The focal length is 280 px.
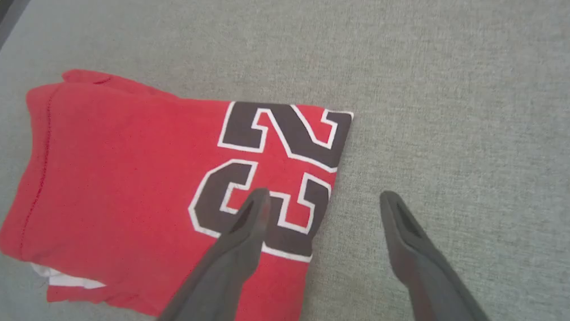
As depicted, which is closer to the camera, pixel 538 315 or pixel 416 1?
pixel 538 315

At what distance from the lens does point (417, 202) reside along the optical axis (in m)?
0.144

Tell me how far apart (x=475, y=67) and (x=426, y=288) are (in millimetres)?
143

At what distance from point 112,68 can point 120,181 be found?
150mm

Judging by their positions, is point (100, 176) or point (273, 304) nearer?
point (273, 304)

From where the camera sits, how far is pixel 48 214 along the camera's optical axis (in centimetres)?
19.5

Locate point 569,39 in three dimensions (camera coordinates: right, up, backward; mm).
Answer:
(158, 68, -137)

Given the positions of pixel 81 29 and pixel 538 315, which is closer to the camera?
pixel 538 315

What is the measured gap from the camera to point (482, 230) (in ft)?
0.421

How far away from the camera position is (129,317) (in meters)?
0.204

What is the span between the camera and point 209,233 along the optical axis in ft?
0.490

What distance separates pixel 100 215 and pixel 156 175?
0.042 meters

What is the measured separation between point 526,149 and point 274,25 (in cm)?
18.6

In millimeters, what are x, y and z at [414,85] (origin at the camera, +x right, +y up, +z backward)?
(78, 45, -163)

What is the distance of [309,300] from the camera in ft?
0.508

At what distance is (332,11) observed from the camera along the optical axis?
205mm

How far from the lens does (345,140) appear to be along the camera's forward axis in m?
0.161
